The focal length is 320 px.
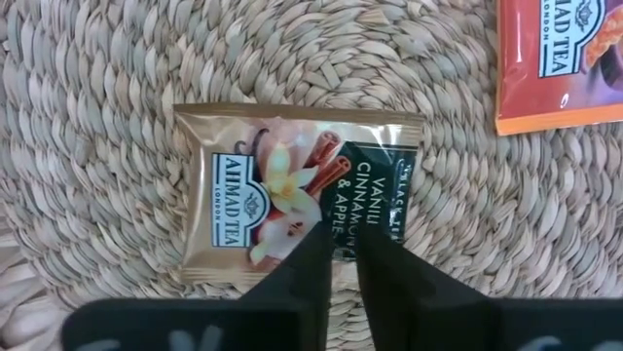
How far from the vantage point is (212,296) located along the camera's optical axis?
11.0cm

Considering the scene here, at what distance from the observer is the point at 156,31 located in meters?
0.099

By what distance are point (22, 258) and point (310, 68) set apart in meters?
0.121

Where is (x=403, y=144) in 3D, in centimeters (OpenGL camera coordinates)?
(2.8, 1.0, -9.7)

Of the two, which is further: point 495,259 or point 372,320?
point 495,259

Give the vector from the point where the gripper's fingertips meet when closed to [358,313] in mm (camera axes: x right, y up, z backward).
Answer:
(6, -30, -4)

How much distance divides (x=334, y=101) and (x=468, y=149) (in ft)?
0.154

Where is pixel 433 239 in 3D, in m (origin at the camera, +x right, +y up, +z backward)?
(0.042, -0.021, -0.109)

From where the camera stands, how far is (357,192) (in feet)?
0.323

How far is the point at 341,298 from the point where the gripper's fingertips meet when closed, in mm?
24

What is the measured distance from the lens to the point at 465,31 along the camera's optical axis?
0.098 m

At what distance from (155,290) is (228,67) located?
0.265 feet

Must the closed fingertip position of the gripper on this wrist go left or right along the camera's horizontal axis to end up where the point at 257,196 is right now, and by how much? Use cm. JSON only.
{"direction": "left", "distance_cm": 2.8}

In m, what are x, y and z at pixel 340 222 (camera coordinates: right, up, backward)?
(0.009, -0.014, -0.100)

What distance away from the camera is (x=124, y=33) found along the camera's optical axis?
10.0 cm

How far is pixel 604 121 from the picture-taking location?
9.9 centimetres

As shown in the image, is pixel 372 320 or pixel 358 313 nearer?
pixel 372 320

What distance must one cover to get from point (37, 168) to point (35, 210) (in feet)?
0.049

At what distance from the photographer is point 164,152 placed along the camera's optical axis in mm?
104

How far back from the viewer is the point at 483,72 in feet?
0.328

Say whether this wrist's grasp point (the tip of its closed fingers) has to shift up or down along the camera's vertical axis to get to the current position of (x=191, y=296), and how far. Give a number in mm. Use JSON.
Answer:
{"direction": "down", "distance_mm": 23}

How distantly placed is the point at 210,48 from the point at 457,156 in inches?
3.41

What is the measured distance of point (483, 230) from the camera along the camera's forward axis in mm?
109

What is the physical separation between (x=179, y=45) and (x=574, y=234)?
147 mm
